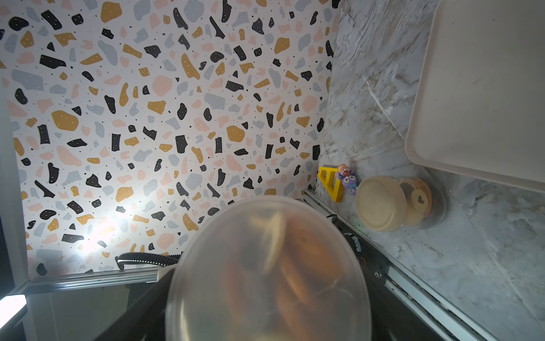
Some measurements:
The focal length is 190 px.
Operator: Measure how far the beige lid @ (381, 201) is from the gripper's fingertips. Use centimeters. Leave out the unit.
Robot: 25.9
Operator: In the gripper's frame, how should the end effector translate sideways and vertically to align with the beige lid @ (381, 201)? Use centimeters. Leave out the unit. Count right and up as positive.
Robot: 16.9, -8.3
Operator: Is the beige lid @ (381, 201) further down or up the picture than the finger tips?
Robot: up
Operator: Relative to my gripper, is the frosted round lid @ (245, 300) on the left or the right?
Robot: left
